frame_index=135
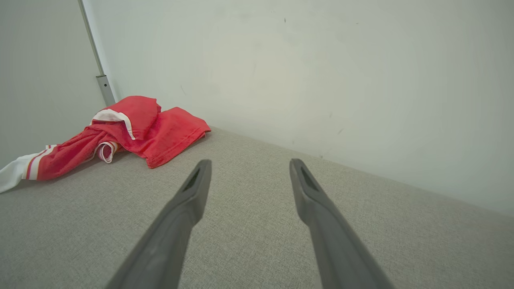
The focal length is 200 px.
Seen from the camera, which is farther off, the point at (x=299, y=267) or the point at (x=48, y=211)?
The point at (x=48, y=211).

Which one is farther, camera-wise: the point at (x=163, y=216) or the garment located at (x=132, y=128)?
The garment located at (x=132, y=128).

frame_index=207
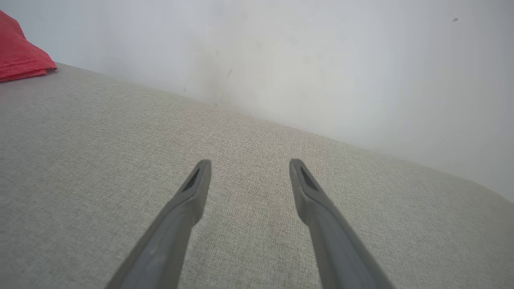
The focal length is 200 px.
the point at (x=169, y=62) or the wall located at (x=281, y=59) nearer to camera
The wall located at (x=281, y=59).

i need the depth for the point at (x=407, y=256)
Roughly 15.8 centimeters.

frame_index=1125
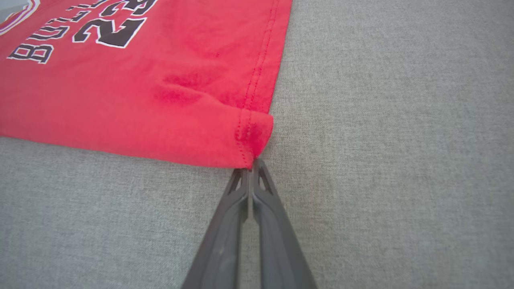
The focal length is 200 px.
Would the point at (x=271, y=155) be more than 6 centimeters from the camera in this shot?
Yes.

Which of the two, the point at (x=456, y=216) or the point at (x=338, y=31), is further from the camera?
The point at (x=338, y=31).

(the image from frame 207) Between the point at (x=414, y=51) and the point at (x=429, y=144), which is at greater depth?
The point at (x=429, y=144).

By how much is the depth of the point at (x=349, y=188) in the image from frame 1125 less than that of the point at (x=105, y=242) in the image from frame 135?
10.5 centimeters.

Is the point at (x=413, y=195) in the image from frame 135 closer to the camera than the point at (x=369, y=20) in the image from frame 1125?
No.

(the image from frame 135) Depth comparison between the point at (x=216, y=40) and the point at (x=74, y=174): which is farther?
The point at (x=216, y=40).

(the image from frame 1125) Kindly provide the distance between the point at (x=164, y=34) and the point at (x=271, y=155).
Roughly 13.4 centimeters.

